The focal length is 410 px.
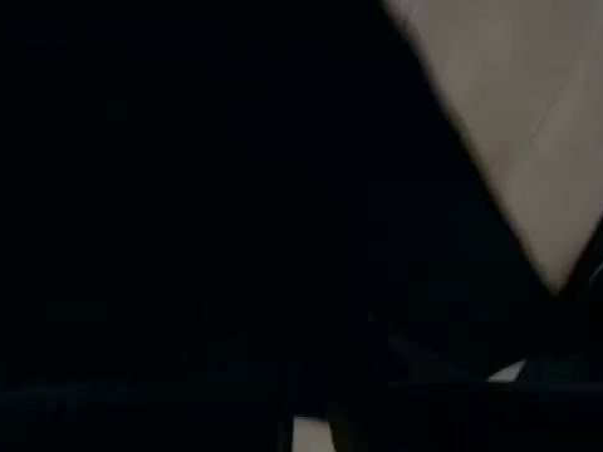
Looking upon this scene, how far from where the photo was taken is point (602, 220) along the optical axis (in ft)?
0.623

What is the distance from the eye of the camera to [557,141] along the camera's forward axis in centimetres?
17.6

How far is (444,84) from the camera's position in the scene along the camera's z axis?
15.7 centimetres

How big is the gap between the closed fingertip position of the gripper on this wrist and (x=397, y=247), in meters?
0.062

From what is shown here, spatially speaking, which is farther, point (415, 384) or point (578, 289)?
point (578, 289)

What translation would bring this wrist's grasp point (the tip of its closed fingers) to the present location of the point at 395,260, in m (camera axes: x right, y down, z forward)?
(0.034, -0.007, 0.051)

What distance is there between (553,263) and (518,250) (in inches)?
0.86

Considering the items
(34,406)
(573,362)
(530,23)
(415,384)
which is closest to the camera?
(34,406)

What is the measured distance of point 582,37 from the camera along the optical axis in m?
0.167

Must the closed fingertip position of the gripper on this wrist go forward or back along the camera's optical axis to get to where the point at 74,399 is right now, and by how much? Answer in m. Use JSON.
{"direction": "back", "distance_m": 0.076}

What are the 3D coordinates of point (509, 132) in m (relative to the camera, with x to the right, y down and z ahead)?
(0.083, -0.037, 0.169)

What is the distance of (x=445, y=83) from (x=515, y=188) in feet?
0.182

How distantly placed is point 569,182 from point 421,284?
80mm

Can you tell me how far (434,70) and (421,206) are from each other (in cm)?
5.0

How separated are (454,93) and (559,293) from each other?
10.2 cm

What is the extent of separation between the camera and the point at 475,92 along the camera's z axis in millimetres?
161

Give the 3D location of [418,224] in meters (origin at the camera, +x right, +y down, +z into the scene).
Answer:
(0.044, -0.001, 0.160)

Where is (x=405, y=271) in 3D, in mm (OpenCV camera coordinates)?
(40, 18, 164)

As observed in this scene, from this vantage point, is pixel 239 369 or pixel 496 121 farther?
pixel 496 121

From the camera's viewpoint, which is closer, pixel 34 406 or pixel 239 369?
pixel 34 406

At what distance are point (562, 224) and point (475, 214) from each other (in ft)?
0.159

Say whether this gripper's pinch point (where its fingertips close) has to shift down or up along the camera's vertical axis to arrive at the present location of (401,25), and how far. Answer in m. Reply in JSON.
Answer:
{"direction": "up", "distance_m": 0.091}

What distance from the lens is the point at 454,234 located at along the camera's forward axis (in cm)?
16.5

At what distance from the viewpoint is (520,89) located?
0.166 meters

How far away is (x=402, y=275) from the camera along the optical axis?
164mm

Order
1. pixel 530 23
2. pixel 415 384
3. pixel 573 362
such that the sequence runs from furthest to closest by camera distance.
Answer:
pixel 573 362 → pixel 530 23 → pixel 415 384

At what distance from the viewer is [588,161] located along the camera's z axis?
182 millimetres
